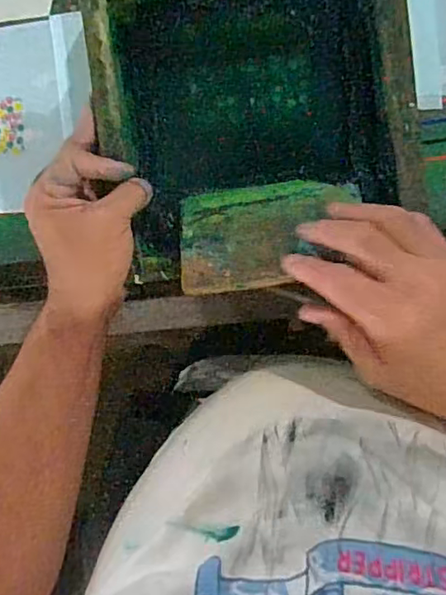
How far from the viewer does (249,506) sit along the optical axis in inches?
12.41

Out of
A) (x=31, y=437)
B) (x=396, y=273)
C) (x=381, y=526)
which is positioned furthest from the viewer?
(x=31, y=437)

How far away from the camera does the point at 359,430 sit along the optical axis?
1.119 ft

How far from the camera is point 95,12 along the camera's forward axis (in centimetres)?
42.8

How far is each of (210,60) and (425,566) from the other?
1.232 feet

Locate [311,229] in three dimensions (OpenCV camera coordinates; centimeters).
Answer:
(6.0, -4.7, 37.2)

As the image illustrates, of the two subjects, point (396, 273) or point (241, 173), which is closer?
point (396, 273)

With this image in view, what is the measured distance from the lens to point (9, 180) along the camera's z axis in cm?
50.1

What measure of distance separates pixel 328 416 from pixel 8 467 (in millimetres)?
217

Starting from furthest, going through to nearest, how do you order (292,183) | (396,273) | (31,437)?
(292,183) > (31,437) > (396,273)

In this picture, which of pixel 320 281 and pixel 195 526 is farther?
pixel 320 281

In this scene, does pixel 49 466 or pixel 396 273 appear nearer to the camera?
pixel 396 273

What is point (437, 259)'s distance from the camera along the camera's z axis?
13.49 inches

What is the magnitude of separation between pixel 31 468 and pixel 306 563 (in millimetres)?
207

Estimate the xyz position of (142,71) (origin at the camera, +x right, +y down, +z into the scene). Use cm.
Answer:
(-6.5, -18.3, 43.4)

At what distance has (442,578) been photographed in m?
0.28

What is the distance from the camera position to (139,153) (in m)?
0.45

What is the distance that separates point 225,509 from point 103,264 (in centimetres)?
19.3

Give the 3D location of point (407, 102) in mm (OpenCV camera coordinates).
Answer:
(137, -145, 400)

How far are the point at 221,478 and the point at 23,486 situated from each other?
15.3cm

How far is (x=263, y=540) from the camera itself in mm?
296

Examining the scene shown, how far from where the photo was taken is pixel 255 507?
12.36 inches

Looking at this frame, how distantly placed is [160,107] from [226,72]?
0.06 m
